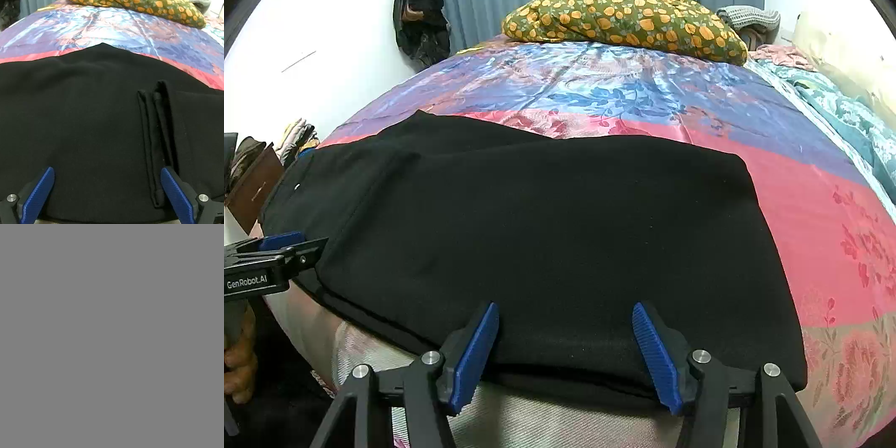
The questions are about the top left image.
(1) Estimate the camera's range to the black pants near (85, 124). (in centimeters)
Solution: 13.8
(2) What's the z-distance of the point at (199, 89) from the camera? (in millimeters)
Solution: 196
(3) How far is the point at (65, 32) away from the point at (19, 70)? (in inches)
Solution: 10.8
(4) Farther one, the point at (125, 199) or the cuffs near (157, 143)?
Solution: cuffs near (157, 143)
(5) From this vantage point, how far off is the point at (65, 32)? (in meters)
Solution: 0.371
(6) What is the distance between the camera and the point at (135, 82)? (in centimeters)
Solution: 18.4
